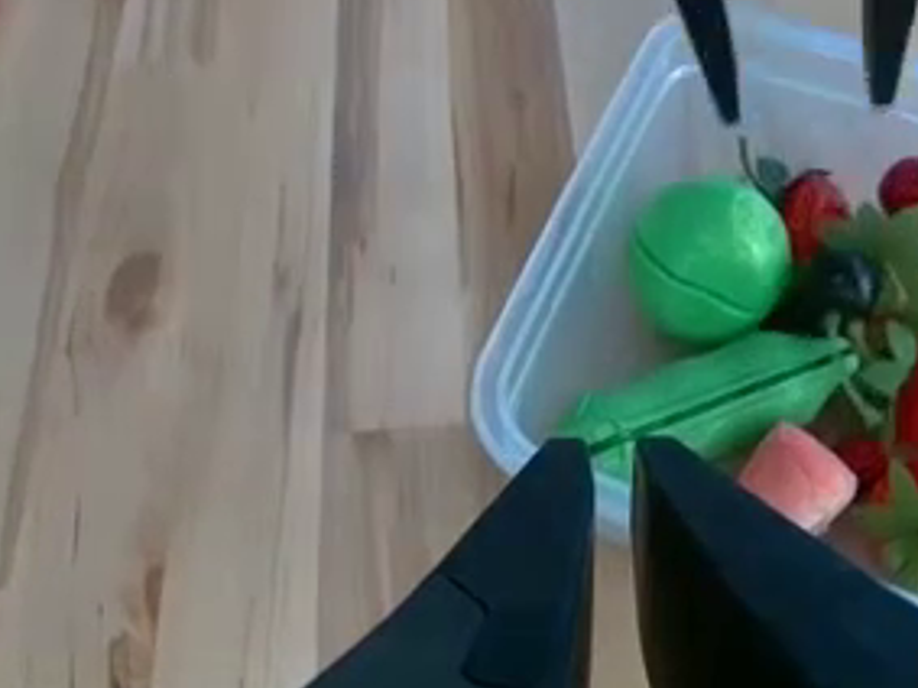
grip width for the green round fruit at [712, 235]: 2.0 inches.
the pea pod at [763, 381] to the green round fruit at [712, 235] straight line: 2.1 inches.
